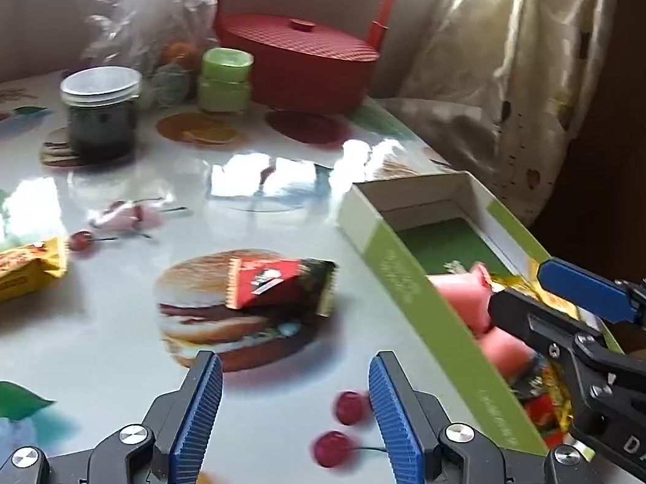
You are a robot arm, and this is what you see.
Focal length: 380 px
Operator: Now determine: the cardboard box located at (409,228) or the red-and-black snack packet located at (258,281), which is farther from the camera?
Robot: I'd go with the cardboard box.
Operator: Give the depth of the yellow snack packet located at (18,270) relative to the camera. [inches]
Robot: The yellow snack packet located at (18,270) sits about 6.9 in away.
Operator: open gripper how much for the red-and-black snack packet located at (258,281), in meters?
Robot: Looks like 0.028 m.
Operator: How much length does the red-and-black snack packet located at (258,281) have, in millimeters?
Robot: Approximately 63 mm.
